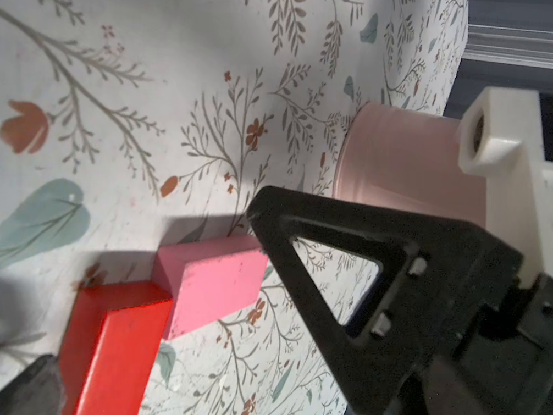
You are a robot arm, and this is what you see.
Operator: Sideways adjustment for the small rectangular building block at pixel <117, 320>, in meters? Roughly is fine.
Robot: It comes to 0.04 m left.
Operator: Camera-to-small rectangular building block at pixel <117, 320> range, in meters? Roughly is fine.
Robot: 0.11 m from the camera.
